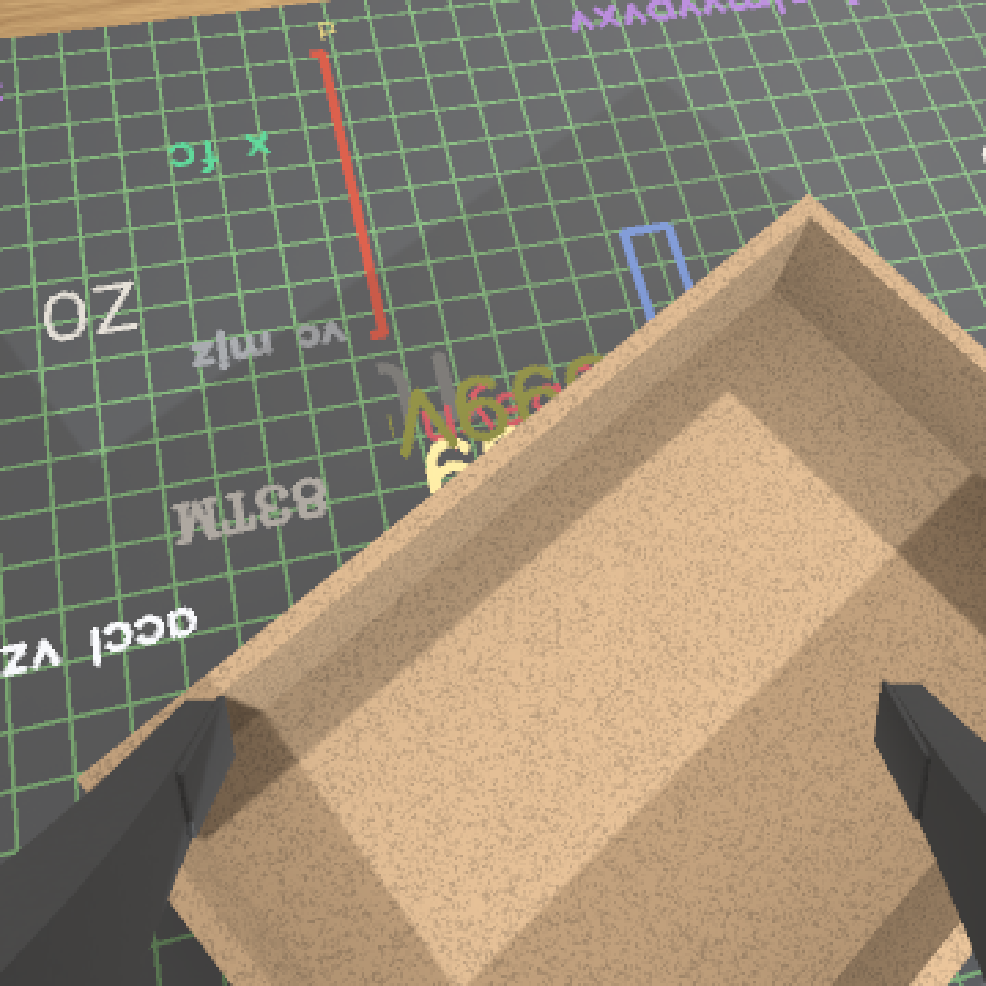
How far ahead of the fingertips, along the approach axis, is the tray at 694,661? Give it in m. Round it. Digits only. 0.13
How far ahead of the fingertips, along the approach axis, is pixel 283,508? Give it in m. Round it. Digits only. 0.16
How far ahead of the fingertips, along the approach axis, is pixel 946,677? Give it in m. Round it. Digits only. 0.13
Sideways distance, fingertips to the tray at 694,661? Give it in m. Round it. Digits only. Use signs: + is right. +0.04
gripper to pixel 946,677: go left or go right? right
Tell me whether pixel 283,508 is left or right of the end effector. left
